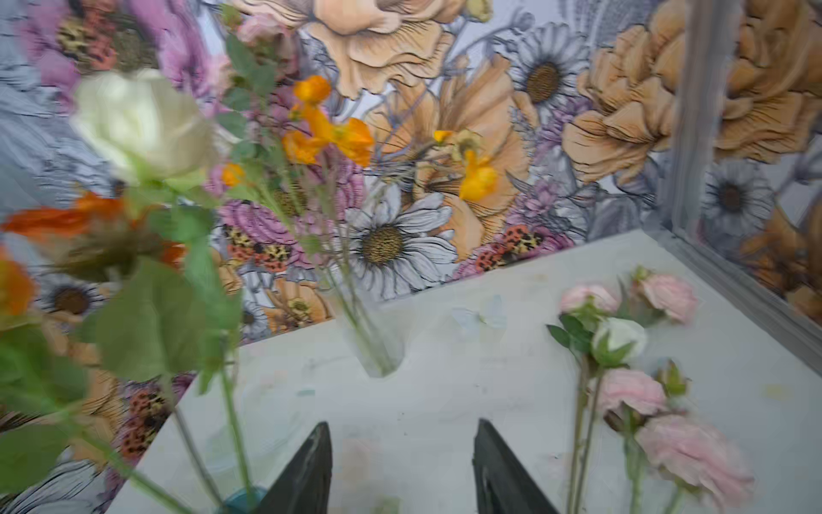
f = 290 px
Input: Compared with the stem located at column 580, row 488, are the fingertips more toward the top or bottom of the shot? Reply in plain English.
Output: The fingertips are nearer the top of the shot than the stem located at column 580, row 488.
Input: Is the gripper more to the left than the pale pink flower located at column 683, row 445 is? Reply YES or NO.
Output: YES
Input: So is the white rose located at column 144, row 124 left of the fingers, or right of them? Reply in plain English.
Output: Compared with the jaws, the white rose located at column 144, row 124 is off to the left.
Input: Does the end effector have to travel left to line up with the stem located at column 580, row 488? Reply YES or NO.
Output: NO
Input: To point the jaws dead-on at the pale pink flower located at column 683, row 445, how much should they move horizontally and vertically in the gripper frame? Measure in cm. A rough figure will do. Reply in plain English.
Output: The in-plane displacement from the gripper axis to the pale pink flower located at column 683, row 445 amounts to 26 centimetres right and 17 centimetres down.
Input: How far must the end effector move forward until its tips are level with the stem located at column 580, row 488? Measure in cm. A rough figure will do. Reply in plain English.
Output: To be level with the stem located at column 580, row 488, the gripper must still advance 12 centimetres.
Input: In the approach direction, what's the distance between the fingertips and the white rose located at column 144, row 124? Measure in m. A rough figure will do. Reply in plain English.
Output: Looking down the gripper's axis, the fingertips are behind the white rose located at column 144, row 124 by 0.13 metres.
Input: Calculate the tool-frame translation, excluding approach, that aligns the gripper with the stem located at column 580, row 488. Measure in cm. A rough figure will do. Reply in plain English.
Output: The alignment correction needed for the stem located at column 580, row 488 in the gripper's own frame is 19 centimetres right and 25 centimetres down.
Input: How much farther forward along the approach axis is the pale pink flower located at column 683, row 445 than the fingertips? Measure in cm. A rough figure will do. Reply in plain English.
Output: The forward offset of the pale pink flower located at column 683, row 445 from the gripper's fingertips along the gripper's pointing direction is 11 centimetres.
